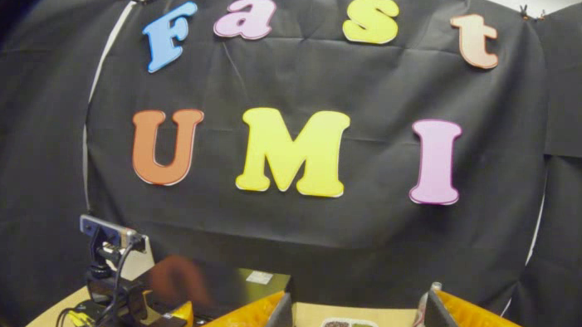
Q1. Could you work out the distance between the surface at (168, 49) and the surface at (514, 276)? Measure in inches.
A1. about 67.0 inches

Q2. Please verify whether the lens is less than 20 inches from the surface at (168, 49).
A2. no

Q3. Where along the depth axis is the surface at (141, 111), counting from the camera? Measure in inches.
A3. about 37.2 inches

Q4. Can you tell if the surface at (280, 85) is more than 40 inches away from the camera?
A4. no

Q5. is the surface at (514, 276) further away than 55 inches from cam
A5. no

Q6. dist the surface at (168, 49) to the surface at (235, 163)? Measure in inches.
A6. about 25.9 inches

